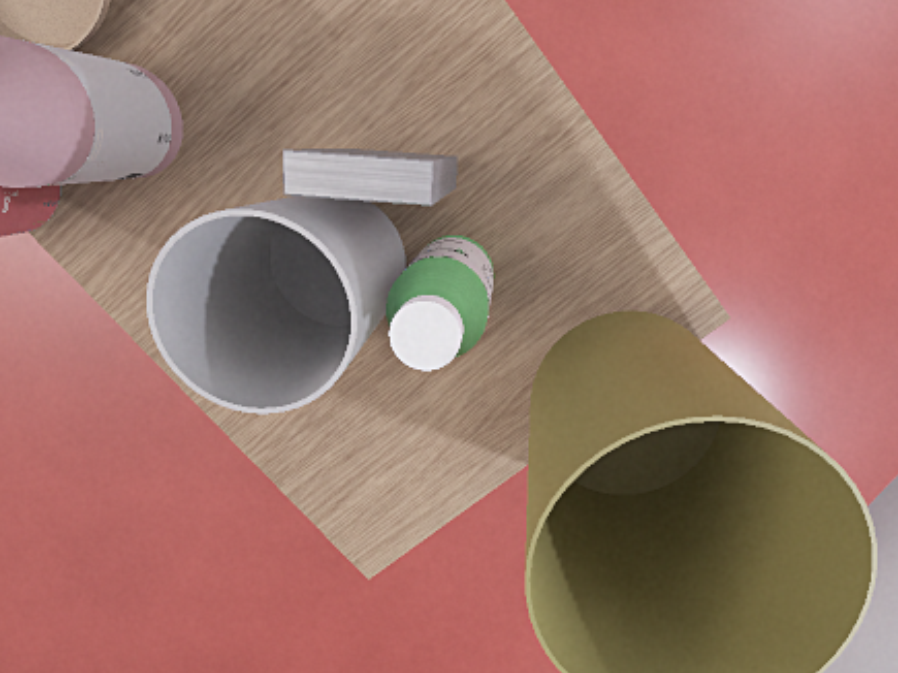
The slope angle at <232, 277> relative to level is 90°.
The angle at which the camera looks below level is 75°.
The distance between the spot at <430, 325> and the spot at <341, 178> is 7cm.
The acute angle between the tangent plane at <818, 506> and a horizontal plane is 89°.
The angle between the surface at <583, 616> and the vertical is 2°.
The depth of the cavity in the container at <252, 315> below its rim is 15cm.
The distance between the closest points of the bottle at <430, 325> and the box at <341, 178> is 3cm.
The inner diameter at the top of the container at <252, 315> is 8cm.
